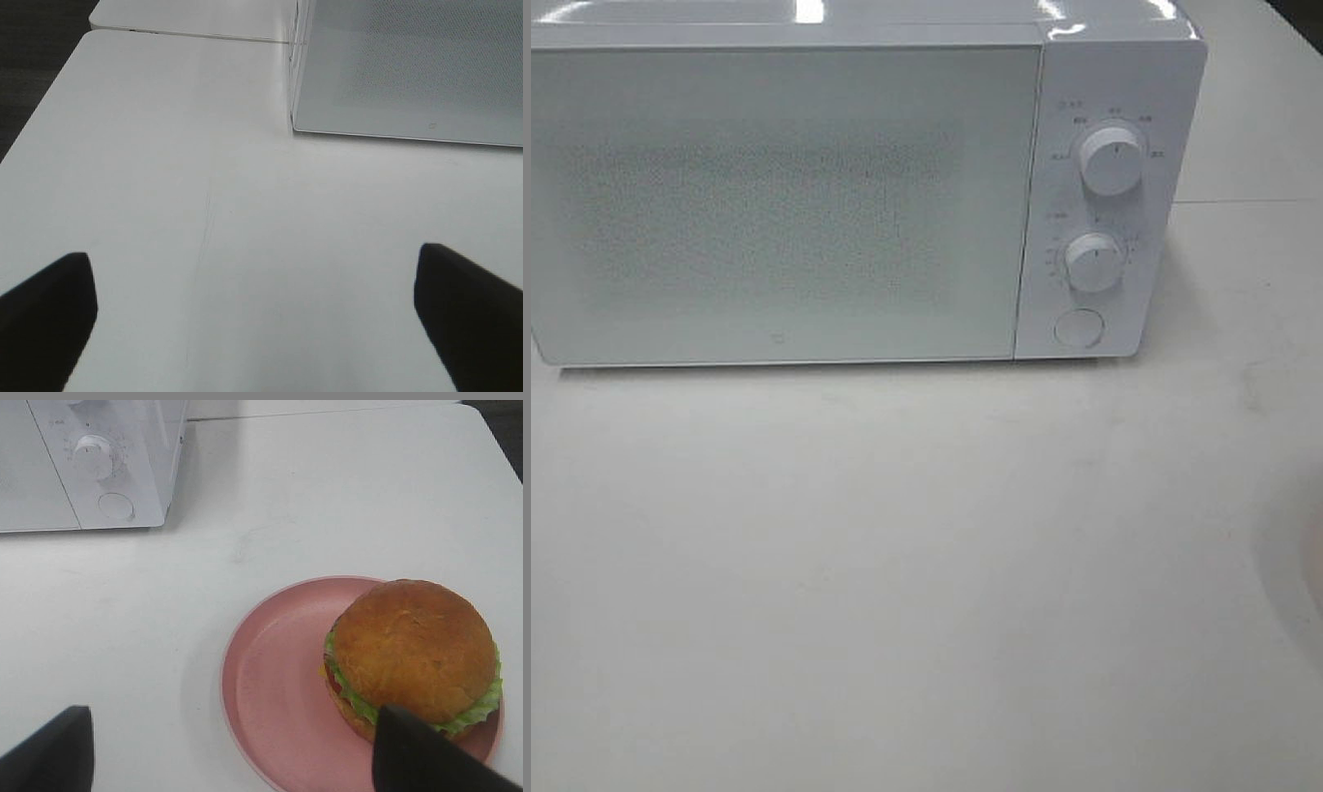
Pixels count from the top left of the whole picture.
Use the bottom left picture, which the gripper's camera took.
Prompt: What forward distance along the gripper's axis separates the fingertips from the pink round dish at column 277, row 700 (cm)?
Response: 23.5

Prompt: What's the approach-axis offset to the burger at column 411, row 654 from the fingertips (cm)?
Response: 16.9

